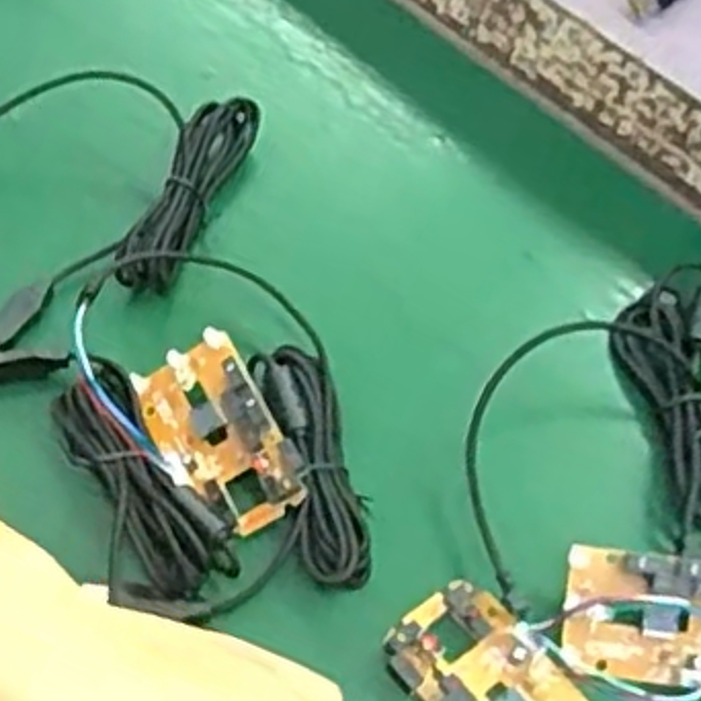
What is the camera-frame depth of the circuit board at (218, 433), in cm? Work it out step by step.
Opposite edges: (169, 352), (268, 527)
True span across the line of sight ~ 7.5 cm
Span in pixels = sqrt((268 - 169)**2 + (527 - 352)**2) = 201 px
Focal length ~ 1160 px
Depth = focal length * true span / span in pixels = 1160 * 7.5 / 201 = 43.3 cm
